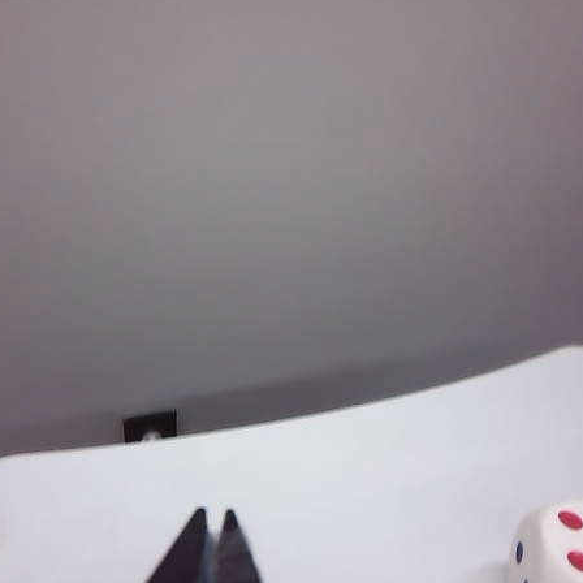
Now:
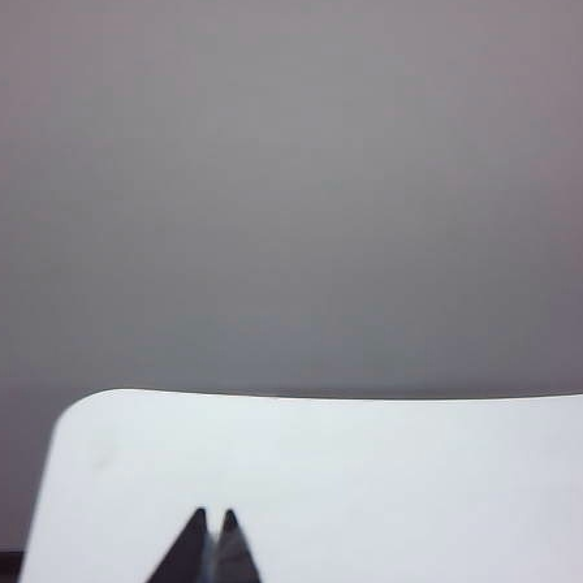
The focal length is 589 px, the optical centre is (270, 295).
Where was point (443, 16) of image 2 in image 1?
[287, 43]
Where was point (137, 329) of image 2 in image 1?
[24, 366]
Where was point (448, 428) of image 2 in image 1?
[322, 444]
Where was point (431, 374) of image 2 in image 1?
[319, 365]
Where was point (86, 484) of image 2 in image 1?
out of view
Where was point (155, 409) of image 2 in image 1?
[46, 472]
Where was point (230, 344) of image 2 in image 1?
[124, 365]
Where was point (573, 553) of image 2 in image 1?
[427, 547]
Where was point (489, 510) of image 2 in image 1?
[359, 519]
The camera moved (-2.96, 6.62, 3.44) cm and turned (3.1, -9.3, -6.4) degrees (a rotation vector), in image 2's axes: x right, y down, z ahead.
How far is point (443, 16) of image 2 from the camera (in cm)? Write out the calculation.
In image 1: (287, 43)
Lens distortion: small
Without the rotation = (287, 43) rotated by (-3.1, 9.3, 6.4) degrees = (409, 84)
Parallax in y = 84 - 16 = 68 px
Pixels from centre = 84 - 295 = -211 px
Depth = (focal length × move down - pixels from centre × move ahead) / parallax = (589 × 6.62 - (-211) × 3.44) / 68 = (3899.18 - (-725.84)) / 68 = 4625.02 / 68 = 68.0 cm
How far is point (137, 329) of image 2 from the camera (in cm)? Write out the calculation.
In image 1: (24, 366)
Lens distortion: small
Without the rotation = (24, 366) rotated by (-3.1, 9.3, 6.4) degrees = (121, 372)
Parallax in y = 372 - 329 = 43 px
Pixels from centre = 372 - 295 = 77 px
Depth = (focal length × move down - pixels from centre × move ahead) / parallax = (589 × 6.62 - 77 × 3.44) / 43 = (3899.18 - 264.88) / 43 = 3634.3 / 43 = 84.5 cm
